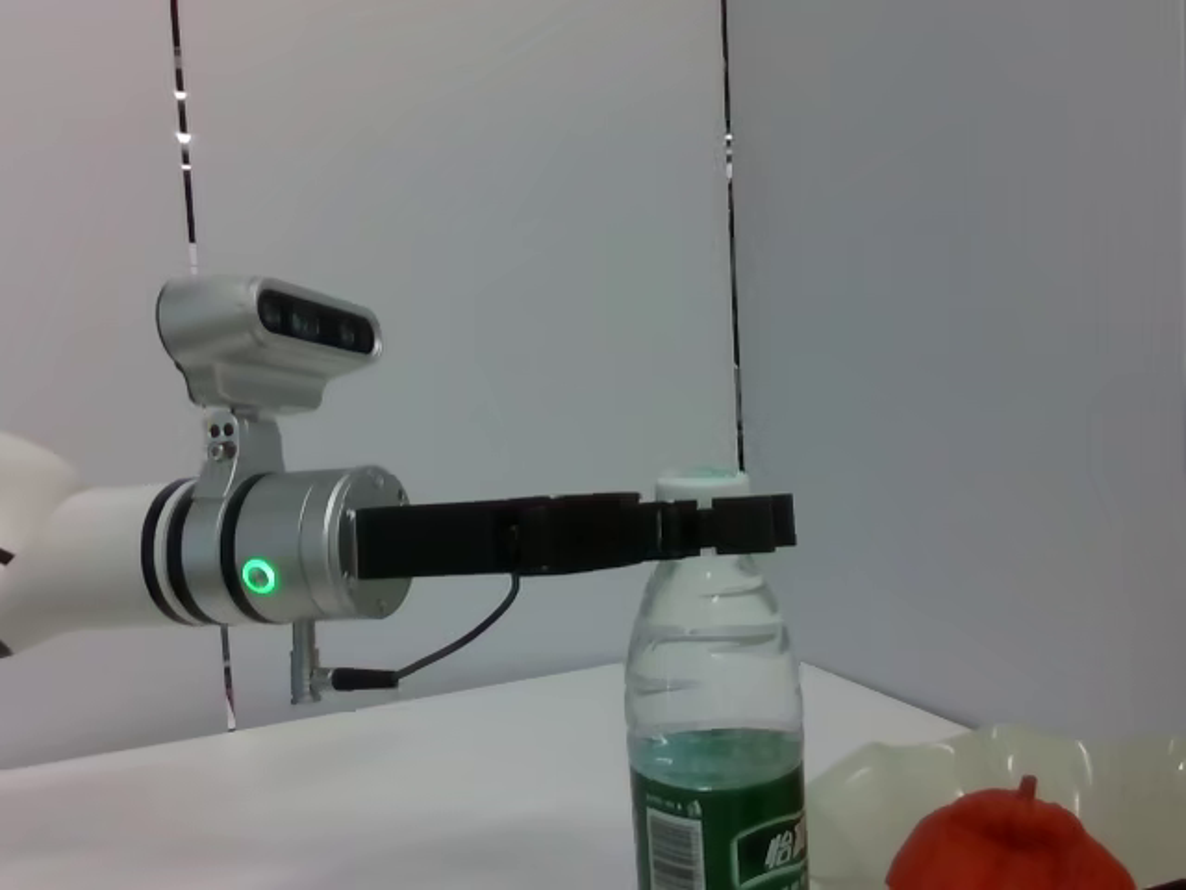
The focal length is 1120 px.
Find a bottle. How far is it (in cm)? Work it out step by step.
Pixel: (714, 699)
Edge pixels: (629, 726), (801, 720)
Span in the image = √((801 − 629)² + (726 − 720)²) = 172 px
Actual span ≈ 5.9 cm
Depth = focal length × actual span ÷ span in the image = 1120 × 5.9 ÷ 172 = 38.4 cm
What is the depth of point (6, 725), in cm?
72.7
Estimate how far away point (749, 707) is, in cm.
37.8
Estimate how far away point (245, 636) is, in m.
0.785
